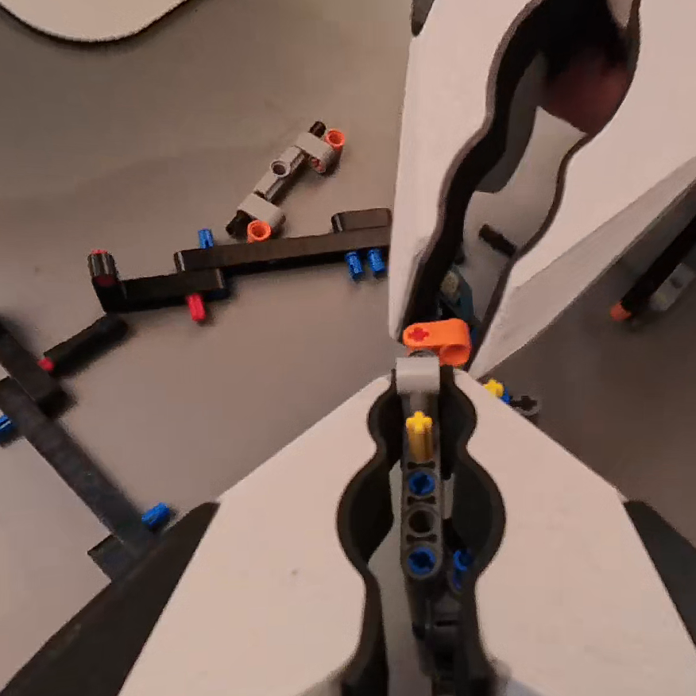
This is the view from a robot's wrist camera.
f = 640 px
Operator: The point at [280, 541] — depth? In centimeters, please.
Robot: 8.6 cm.
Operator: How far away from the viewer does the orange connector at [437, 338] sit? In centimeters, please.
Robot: 14.3 cm.
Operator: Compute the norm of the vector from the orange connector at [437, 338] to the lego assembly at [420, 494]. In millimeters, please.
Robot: 40 mm.
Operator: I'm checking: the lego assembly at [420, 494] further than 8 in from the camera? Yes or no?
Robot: No.
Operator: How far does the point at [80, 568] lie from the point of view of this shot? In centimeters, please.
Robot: 18.5 cm.
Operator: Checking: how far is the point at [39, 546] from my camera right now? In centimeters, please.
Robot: 18.6 cm.
